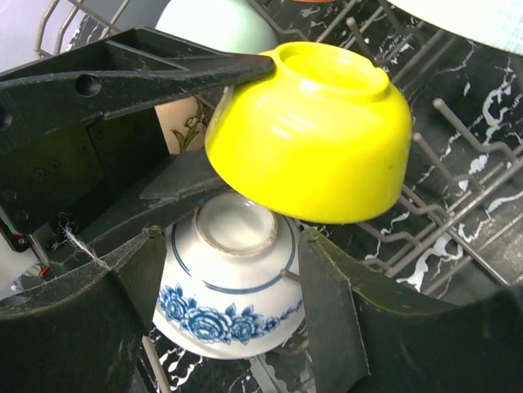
Can I get the width of the glossy yellow round bowl @ (x=309, y=133) (cm)? Format: JSON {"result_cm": 9.4}
please estimate depth for the blue-and-white bowl @ (x=228, y=312)
(Unit: cm) Format: JSON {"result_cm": 20.2}
How far into the scene is the glossy yellow round bowl @ (x=309, y=133), counting from the camera (cm)? Format: JSON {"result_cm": 15.6}
